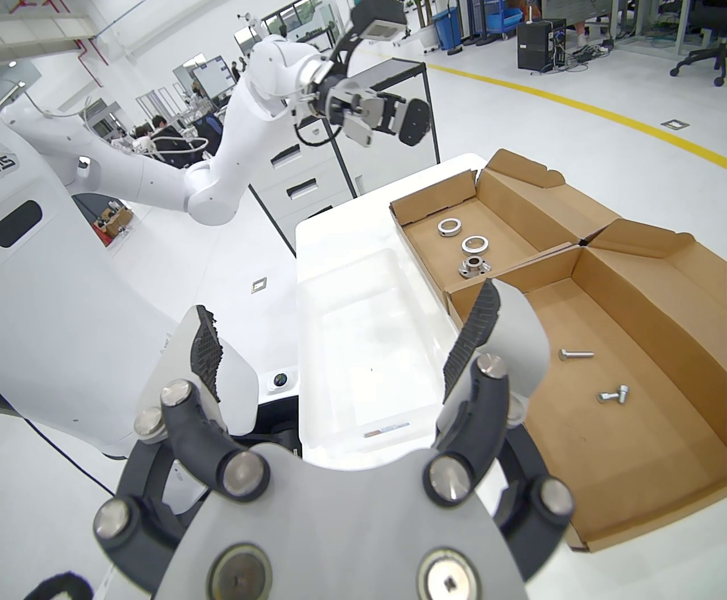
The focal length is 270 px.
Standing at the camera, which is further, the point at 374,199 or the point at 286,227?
the point at 286,227

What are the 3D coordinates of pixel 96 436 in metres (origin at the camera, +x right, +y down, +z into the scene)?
(-0.339, 0.197, 0.345)

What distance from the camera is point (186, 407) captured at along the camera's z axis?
0.071 m

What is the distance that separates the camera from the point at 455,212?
2.138 feet

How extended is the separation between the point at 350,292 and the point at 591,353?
422 mm

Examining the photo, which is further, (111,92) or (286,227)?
(111,92)

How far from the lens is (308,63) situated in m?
0.369

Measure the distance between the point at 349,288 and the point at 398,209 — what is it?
23.3 centimetres

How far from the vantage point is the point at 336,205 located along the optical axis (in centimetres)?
118.0

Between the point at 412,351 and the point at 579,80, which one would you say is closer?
the point at 412,351

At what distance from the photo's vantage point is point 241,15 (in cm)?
457.5

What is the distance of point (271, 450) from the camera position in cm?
6.2

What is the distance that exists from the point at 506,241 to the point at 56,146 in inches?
29.86

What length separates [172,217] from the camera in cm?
406.8

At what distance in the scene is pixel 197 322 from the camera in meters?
0.102

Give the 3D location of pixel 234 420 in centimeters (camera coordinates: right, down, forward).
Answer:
(-20.3, 22.9, 47.0)

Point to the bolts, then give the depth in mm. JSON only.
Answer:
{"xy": [575, 355], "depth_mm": 351}

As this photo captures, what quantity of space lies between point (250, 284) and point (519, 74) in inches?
145.91
